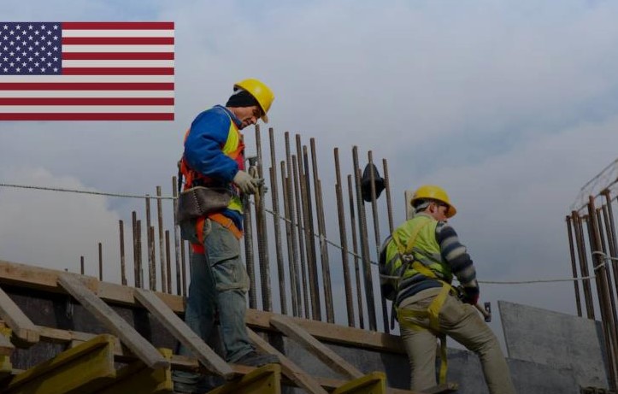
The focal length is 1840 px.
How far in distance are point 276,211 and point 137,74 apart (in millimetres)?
3985

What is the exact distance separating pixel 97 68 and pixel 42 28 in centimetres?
108

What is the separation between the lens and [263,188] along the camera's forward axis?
13.0m

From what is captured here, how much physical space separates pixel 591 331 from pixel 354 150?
357cm

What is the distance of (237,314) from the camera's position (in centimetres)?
1123

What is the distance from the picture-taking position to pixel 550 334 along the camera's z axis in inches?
686

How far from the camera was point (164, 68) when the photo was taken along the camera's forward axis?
19268mm

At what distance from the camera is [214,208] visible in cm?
1154

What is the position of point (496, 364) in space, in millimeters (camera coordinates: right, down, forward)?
(1402, 1254, 13764)

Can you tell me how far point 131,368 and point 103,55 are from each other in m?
9.86

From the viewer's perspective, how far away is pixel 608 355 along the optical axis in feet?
61.0

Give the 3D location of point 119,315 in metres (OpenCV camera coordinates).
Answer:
(-1.16, 0.73, 11.26)

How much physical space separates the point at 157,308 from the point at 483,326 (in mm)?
3565

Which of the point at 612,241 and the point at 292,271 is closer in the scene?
the point at 292,271

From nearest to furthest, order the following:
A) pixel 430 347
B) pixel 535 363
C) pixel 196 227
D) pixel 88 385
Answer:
pixel 88 385 → pixel 196 227 → pixel 430 347 → pixel 535 363

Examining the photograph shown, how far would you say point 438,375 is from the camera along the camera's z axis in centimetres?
1445

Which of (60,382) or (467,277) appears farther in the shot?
(467,277)

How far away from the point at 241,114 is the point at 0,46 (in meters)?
8.38

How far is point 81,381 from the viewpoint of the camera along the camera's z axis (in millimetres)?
9314

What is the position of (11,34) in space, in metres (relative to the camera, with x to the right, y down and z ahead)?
(-3.30, -1.80, 20.43)

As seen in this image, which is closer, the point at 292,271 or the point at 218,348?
the point at 218,348

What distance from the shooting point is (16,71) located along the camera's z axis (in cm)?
1951

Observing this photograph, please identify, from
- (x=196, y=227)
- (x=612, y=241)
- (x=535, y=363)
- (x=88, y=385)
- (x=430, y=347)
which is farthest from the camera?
(x=612, y=241)
